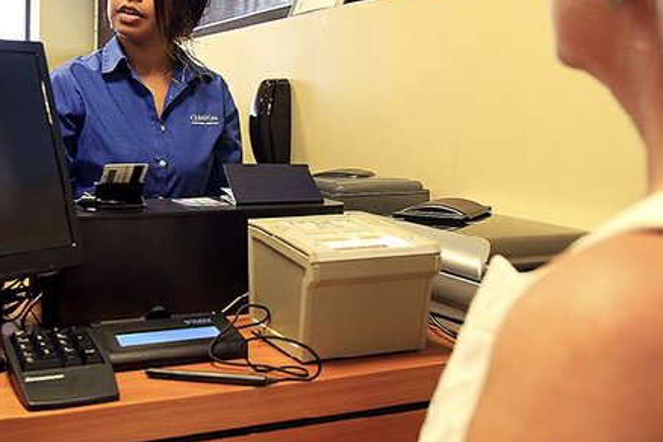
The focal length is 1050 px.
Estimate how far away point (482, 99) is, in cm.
167.0
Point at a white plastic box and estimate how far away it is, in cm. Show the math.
Pixel: (342, 282)
Edge pixels: (249, 262), (429, 300)
Span in pixels = √((429 − 249)² + (300 − 262)²) = 184 px
True span ≈ 20.8 cm
Depth = focal length × true span ÷ span in pixels = 1050 × 20.8 ÷ 184 = 118.7 cm
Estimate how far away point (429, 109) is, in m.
1.83
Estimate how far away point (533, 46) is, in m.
1.54
